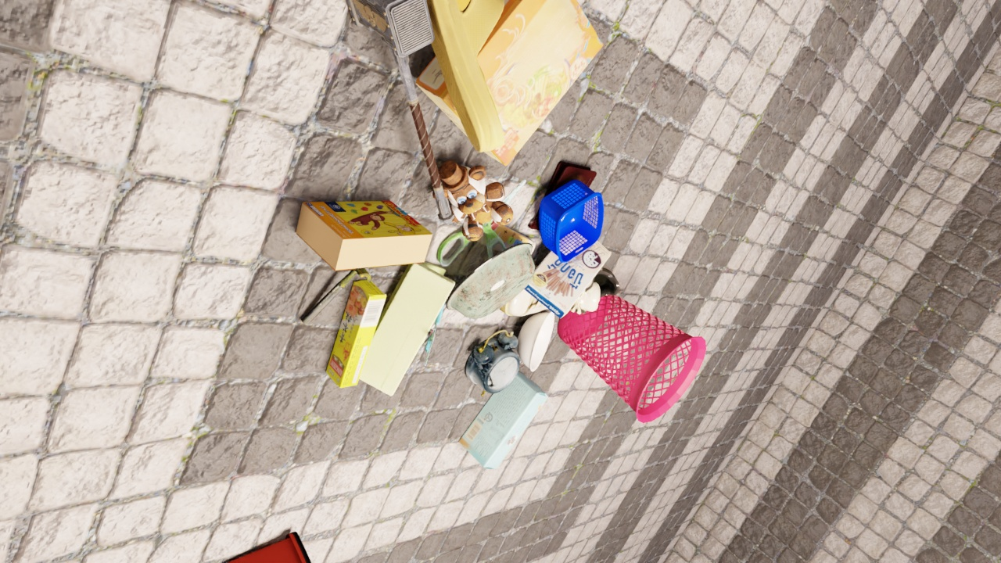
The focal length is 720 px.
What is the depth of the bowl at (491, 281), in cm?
106.4
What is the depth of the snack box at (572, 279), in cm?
116.0
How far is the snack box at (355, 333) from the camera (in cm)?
96.0
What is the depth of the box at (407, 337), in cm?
100.5
